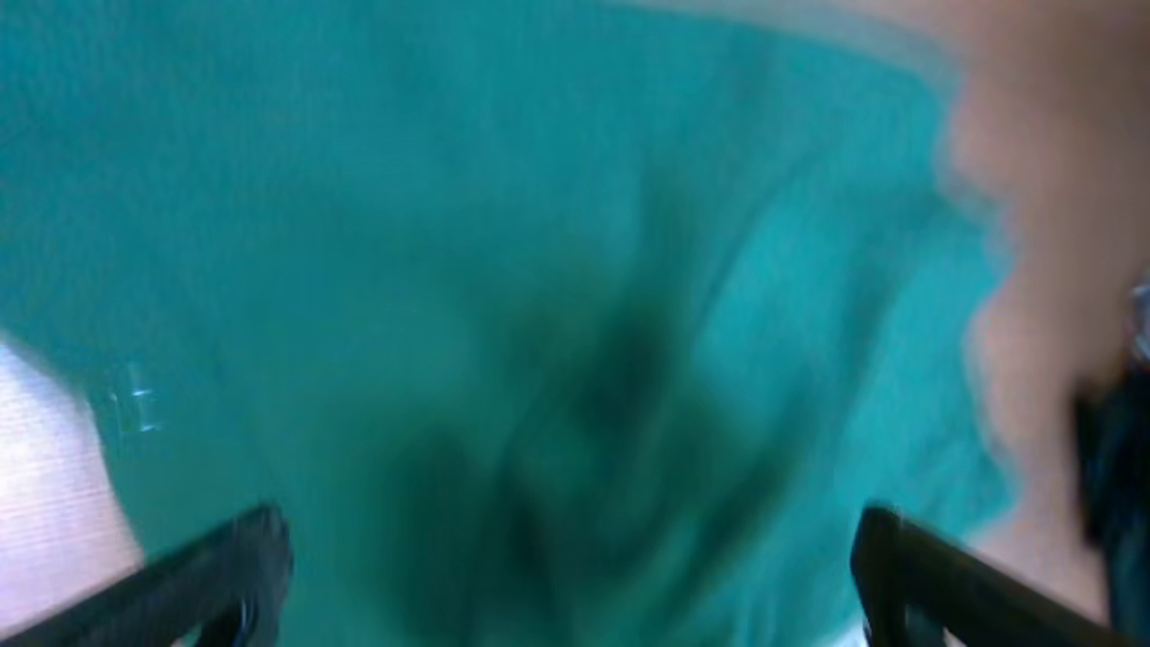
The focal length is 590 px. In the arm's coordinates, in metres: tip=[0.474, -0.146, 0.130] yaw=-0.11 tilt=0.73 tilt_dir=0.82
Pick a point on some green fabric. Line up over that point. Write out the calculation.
Green fabric: at (529, 272)
Going straight down, the gripper lands at: (396, 447)
Offset right in the picture ≈ 0.052 m
Offset up in the picture ≈ 0.071 m
Picture right, in the arm's axes = (cos(yaw), sin(yaw)) = (cos(-0.11), sin(-0.11)) = (0.994, -0.110)
Picture up, in the arm's axes = (-sin(yaw), cos(yaw)) = (0.110, 0.994)
Move = offset right × picture right + offset up × picture up = 0.052 × (0.994, -0.110) + 0.071 × (0.110, 0.994) = (0.059, 0.065) m
Goal = tip + move = (0.474, -0.146) + (0.059, 0.065) = (0.533, -0.081) m
Distance to move = √(0.059² + 0.065²) = 0.088 m
Already lined up (within 0.02 m)? 0.088 ≥ 0.02, so no
